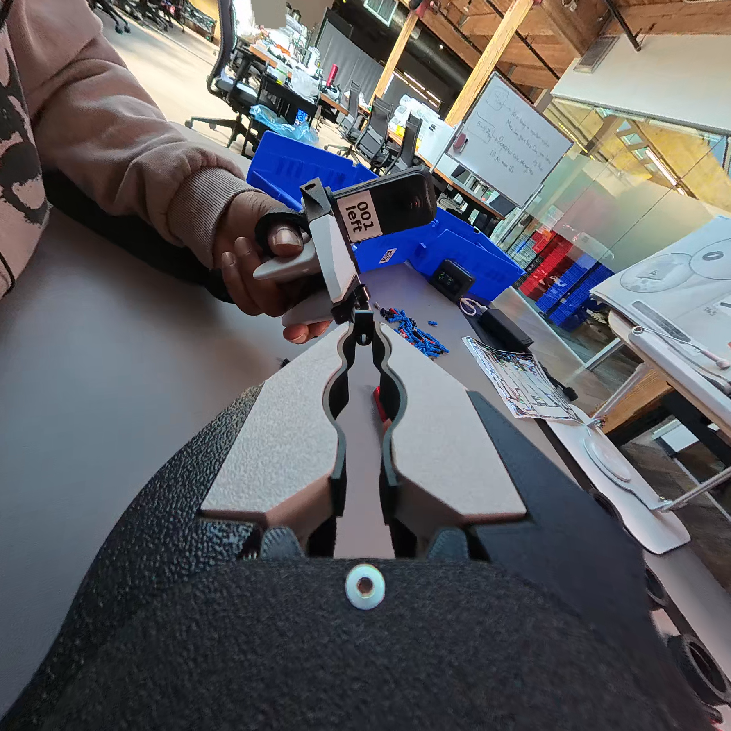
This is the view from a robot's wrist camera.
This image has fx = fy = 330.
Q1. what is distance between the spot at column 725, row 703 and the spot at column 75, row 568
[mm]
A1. 446 millimeters

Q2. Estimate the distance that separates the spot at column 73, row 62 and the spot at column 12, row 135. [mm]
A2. 117 millimeters

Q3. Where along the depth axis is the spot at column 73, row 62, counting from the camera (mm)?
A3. 247 millimeters

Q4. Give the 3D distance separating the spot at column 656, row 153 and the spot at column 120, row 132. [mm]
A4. 5672 millimeters

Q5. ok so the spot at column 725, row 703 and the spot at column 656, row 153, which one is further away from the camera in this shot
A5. The spot at column 656, row 153

